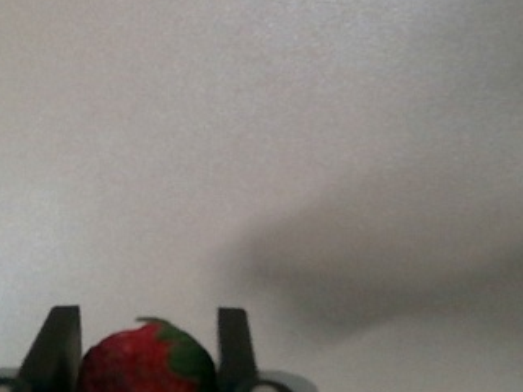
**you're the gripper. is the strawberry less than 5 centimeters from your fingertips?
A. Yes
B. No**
A.

